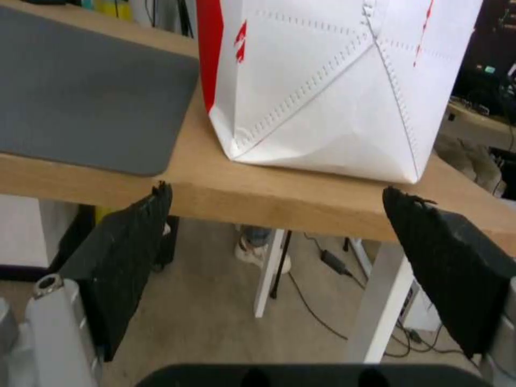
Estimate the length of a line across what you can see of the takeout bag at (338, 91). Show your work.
Actual span ≈ 21.7 cm
Opposite edges: (203, 91), (450, 91)
Apparent span = 450 - 203 = 247 px
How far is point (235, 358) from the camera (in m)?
0.962
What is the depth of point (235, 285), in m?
1.193
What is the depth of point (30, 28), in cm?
38.1
